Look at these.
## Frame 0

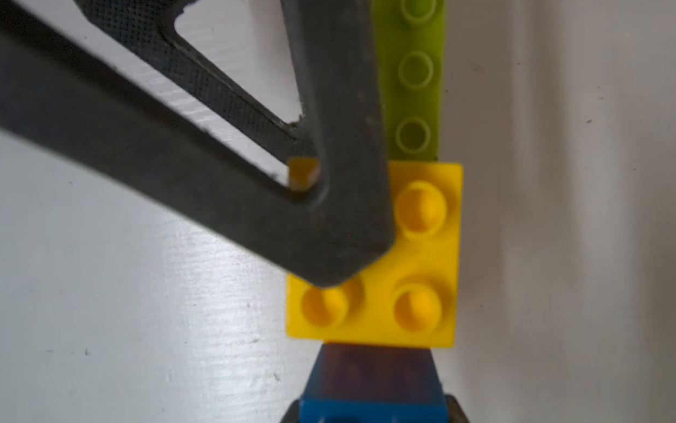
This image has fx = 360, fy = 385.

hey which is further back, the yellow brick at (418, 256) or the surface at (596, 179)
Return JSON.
{"result": "surface at (596, 179)"}
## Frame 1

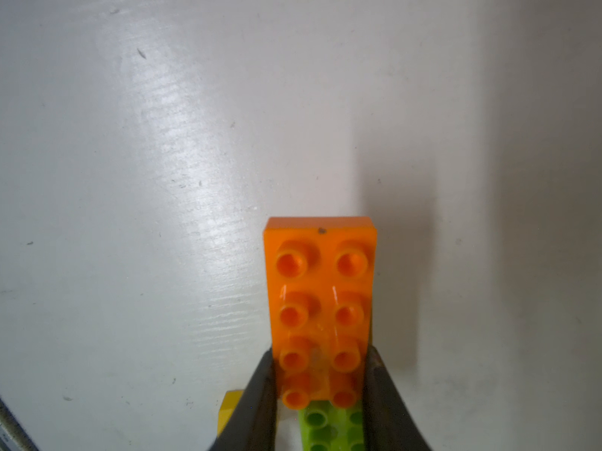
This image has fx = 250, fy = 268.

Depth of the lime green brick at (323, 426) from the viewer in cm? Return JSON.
{"result_cm": 9.2}
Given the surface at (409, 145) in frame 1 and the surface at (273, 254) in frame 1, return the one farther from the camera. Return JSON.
{"result": "surface at (409, 145) in frame 1"}
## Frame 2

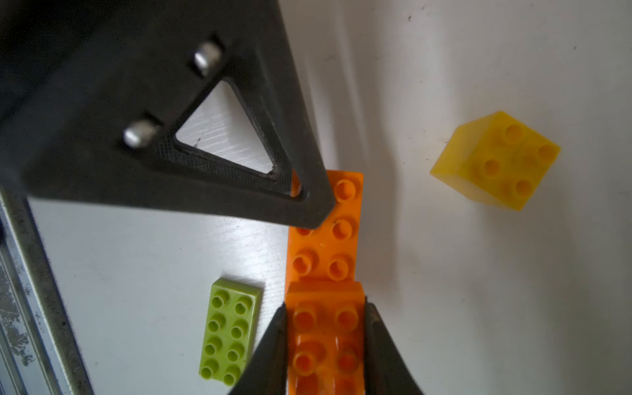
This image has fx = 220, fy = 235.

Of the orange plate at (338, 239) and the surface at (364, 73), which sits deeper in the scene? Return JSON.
{"result": "surface at (364, 73)"}
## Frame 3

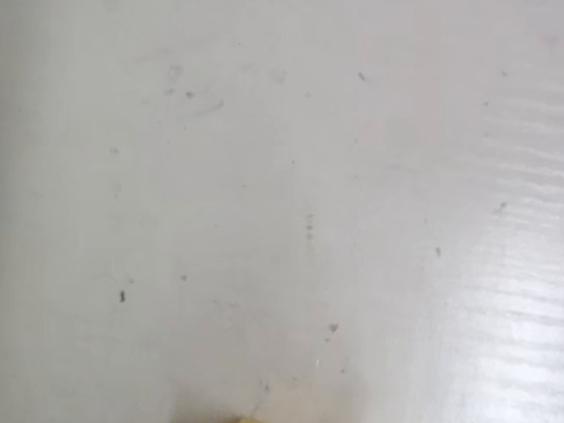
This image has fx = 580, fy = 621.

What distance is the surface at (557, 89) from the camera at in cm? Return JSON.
{"result_cm": 14.9}
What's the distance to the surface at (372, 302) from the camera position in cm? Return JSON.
{"result_cm": 13.9}
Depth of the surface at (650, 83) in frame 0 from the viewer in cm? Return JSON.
{"result_cm": 14.8}
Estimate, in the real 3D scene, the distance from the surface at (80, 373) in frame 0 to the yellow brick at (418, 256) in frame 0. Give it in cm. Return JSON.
{"result_cm": 18.9}
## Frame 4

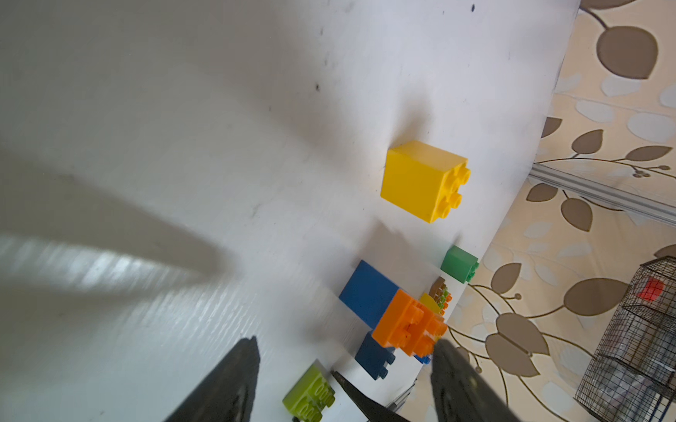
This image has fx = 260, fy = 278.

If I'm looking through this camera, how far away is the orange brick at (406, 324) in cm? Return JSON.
{"result_cm": 16.9}
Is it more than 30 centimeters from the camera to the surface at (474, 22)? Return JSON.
{"result": false}
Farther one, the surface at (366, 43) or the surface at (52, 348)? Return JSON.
{"result": "surface at (366, 43)"}
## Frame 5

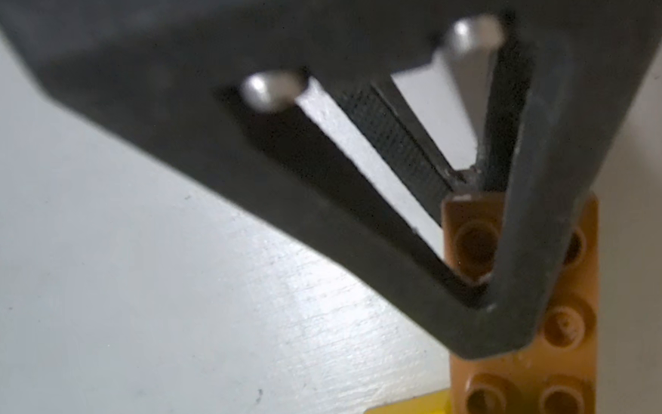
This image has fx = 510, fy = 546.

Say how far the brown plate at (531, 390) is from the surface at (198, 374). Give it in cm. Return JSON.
{"result_cm": 13.0}
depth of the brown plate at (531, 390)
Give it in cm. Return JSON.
{"result_cm": 9.0}
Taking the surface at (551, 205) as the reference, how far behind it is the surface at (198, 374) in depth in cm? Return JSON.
{"result_cm": 12.5}
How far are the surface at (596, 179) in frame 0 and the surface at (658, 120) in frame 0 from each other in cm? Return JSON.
{"result_cm": 3.5}
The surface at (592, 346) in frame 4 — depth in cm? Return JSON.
{"result_cm": 64.7}
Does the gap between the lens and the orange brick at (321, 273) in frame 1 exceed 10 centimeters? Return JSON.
{"result": false}
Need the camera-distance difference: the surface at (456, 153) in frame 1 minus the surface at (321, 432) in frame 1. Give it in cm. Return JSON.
{"result_cm": 3.1}
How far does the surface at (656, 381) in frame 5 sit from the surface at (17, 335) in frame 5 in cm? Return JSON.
{"result_cm": 21.5}
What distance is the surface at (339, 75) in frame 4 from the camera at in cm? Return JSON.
{"result_cm": 10.4}
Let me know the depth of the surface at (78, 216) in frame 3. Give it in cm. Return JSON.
{"result_cm": 14.0}
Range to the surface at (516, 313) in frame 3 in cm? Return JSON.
{"result_cm": 13.9}
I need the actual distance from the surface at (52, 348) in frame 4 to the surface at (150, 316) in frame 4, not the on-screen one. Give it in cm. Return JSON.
{"result_cm": 2.3}
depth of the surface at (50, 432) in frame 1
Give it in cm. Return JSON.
{"result_cm": 20.1}
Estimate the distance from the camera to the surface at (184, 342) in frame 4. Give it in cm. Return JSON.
{"result_cm": 10.8}
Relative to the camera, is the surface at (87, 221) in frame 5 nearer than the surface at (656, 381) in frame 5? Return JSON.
{"result": false}
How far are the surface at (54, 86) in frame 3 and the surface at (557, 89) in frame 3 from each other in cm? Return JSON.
{"result_cm": 12.4}
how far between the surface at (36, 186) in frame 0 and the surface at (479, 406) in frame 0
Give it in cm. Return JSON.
{"result_cm": 22.5}
